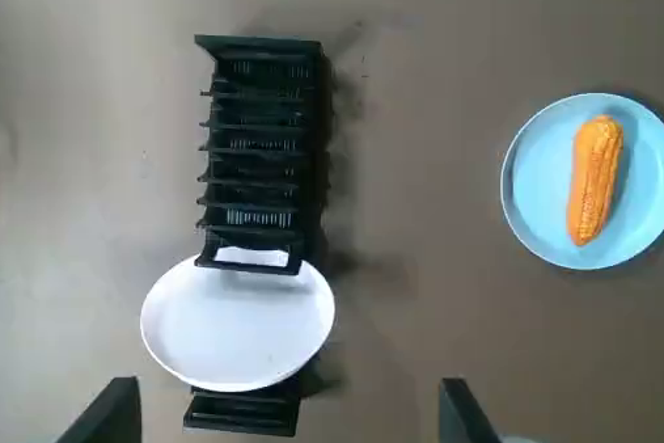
From the camera's own point of view, is the plate seen at [536, 171] toward its right or left? right
Is the corn closer to the image's left edge than to its right edge? no
